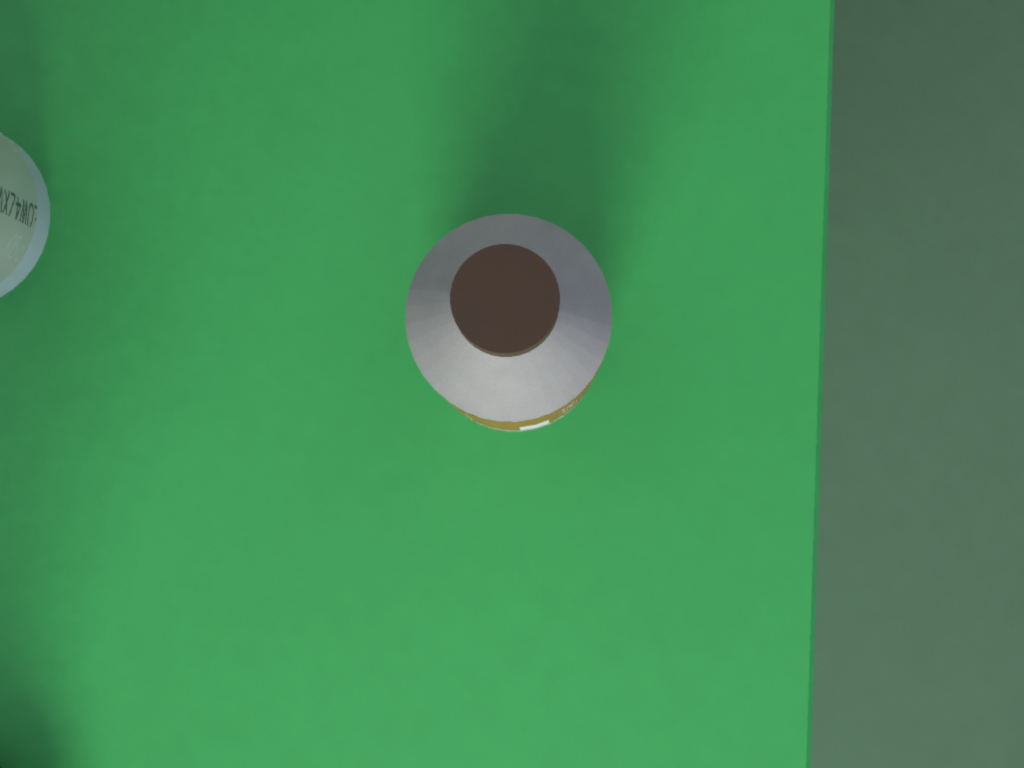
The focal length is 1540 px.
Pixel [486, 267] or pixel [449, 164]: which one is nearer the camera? Pixel [486, 267].
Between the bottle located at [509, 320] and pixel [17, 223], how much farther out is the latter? 12.1 cm.
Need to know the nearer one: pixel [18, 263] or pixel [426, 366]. Pixel [426, 366].
